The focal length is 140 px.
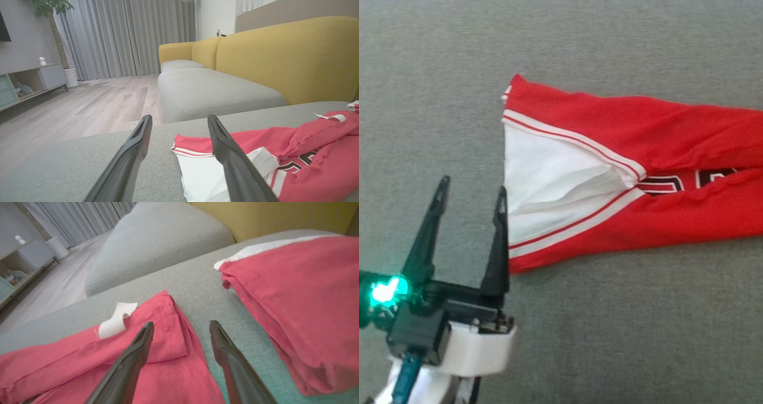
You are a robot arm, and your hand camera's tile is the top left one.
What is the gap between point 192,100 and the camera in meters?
0.623

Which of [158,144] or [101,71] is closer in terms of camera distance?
[158,144]

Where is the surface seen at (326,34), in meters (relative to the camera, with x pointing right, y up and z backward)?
(0.583, 0.267, -0.534)

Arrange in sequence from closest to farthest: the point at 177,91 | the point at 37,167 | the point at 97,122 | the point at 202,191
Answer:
the point at 202,191
the point at 37,167
the point at 177,91
the point at 97,122

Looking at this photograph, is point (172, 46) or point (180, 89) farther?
point (172, 46)

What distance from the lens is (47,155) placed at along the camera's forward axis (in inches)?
11.91

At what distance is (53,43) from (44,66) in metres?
0.998

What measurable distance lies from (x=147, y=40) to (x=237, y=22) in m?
2.186

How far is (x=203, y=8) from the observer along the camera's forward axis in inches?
104.53

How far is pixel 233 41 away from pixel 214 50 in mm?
411

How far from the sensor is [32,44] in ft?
6.959

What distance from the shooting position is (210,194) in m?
0.177

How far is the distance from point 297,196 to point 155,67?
11.496 ft

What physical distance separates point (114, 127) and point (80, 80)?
2.901m

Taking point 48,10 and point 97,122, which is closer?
point 97,122

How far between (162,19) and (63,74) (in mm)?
2239

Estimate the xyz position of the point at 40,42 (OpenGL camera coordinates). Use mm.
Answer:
(-2347, 986, -2277)

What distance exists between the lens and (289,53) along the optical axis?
678mm

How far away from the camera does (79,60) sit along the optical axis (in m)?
3.169

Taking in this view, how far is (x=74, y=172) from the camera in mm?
244

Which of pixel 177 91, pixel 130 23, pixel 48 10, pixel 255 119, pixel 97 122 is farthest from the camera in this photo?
pixel 130 23

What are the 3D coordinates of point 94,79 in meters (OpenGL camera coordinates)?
(-2.036, 0.514, -3.329)

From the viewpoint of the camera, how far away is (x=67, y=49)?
300.5 centimetres
